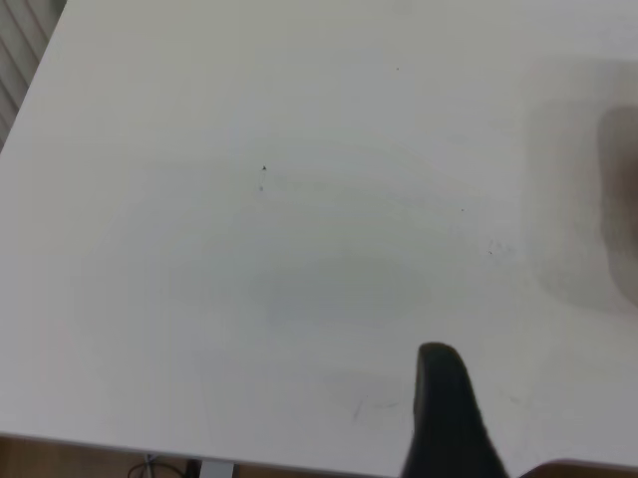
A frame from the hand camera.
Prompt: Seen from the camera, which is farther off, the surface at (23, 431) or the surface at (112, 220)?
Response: The surface at (112, 220).

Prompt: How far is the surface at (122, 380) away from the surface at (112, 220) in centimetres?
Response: 12.6 cm.

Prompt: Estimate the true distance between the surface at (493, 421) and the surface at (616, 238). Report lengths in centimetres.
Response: 18.4 cm.

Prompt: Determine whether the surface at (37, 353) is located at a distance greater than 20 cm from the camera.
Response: Yes.

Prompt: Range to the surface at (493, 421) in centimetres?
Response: 39.5 cm.

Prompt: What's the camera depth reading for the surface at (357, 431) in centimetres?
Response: 38.6 cm.

